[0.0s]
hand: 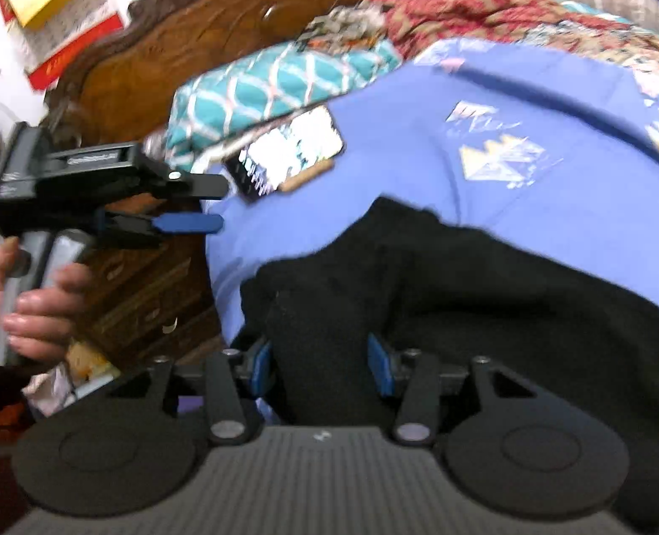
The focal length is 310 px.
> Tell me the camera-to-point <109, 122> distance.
28.4 inches from the camera.
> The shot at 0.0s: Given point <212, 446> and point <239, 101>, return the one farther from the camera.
Point <239, 101> is further.
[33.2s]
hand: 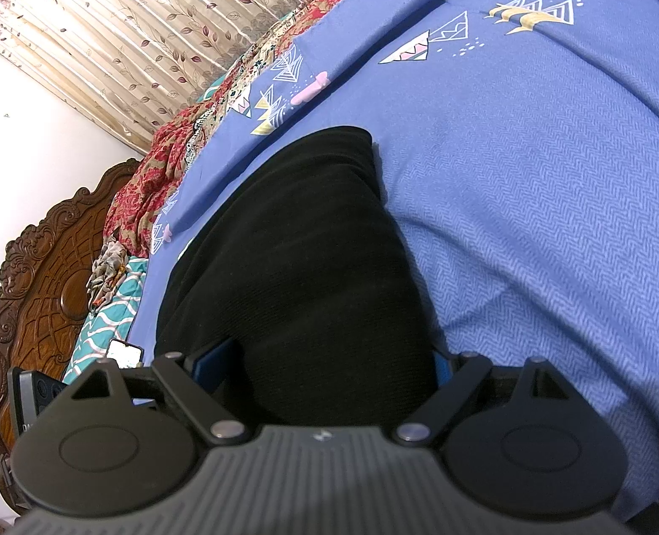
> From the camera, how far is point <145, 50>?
The camera is 38.2 inches from point <145, 50>.
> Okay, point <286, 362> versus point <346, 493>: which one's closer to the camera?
Should be point <346, 493>.
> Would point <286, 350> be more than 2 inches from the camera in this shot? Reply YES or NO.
YES
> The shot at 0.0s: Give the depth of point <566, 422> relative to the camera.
It's 1.9 inches away.
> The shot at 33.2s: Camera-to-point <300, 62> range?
19.6 inches from the camera.
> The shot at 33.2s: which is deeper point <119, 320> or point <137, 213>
That would be point <137, 213>.
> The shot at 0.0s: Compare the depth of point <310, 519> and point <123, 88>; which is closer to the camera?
That's point <310, 519>.
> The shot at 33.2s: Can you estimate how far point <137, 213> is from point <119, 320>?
The distance is about 14.9 inches.
